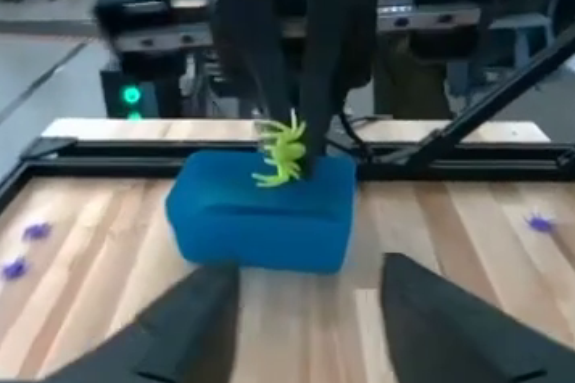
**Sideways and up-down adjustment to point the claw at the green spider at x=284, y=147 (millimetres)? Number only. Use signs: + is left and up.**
[+4, +1]

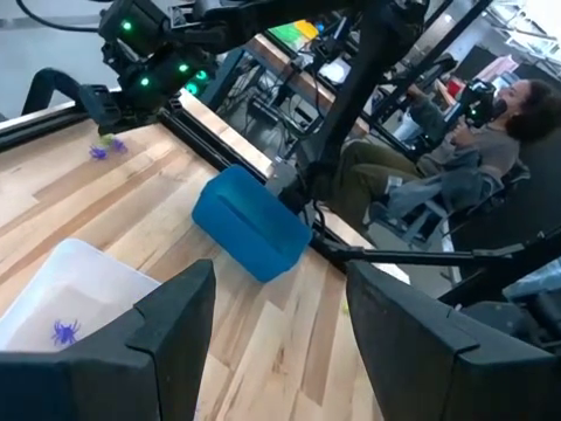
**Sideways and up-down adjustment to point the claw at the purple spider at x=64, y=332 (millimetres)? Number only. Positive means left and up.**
[+199, -188]

